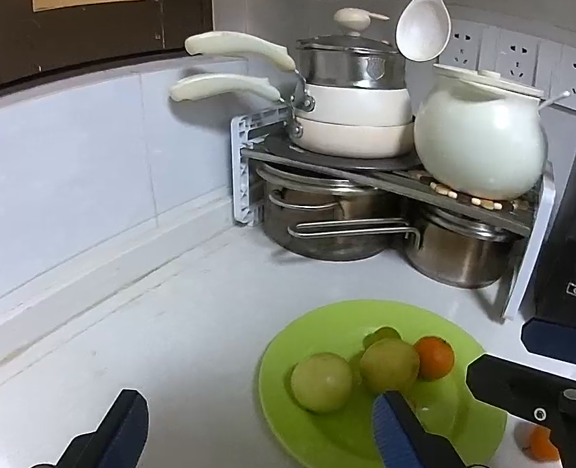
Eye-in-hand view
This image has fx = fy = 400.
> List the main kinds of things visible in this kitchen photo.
Pots, pans, a ladle, a corner rack, a plate, fruit
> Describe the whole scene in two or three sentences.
A pale kitchen counter has a rack in the corner, with pots and pans stacked on and beneath it. In front of the rack is a plate holding several round fruits. Dark gripper parts show at the lower edges of the picture.
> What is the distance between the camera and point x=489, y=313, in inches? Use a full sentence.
The camera is separated from point x=489, y=313 by 16.9 inches.
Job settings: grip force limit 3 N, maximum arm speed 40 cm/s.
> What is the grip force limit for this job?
3 N
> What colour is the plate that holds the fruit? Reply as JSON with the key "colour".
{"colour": "lime green"}
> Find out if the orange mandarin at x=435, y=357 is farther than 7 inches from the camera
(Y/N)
Y.
